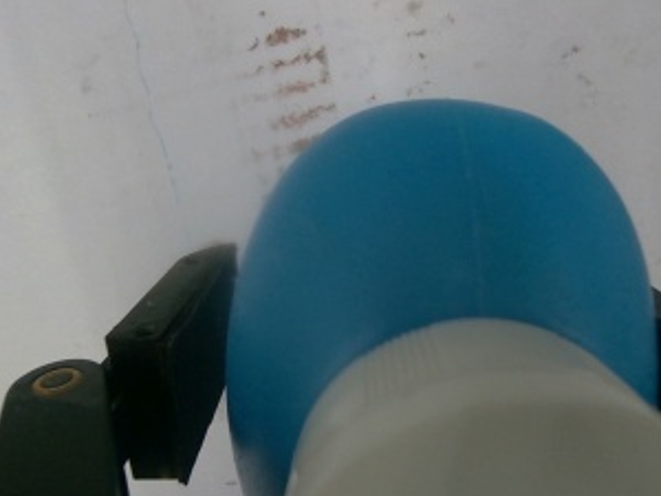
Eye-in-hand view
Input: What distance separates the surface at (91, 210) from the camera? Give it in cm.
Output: Looking through the camera, the surface at (91, 210) is about 20.9 centimeters away.
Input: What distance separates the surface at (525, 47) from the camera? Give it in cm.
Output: Looking through the camera, the surface at (525, 47) is about 18.8 centimeters away.
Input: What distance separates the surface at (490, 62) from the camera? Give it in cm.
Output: Looking through the camera, the surface at (490, 62) is about 19.0 centimeters away.
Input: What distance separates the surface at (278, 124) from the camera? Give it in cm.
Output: Looking through the camera, the surface at (278, 124) is about 19.8 centimeters away.
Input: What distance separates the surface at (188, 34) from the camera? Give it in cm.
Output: Looking through the camera, the surface at (188, 34) is about 19.1 centimeters away.
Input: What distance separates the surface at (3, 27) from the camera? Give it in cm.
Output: Looking through the camera, the surface at (3, 27) is about 19.3 centimeters away.
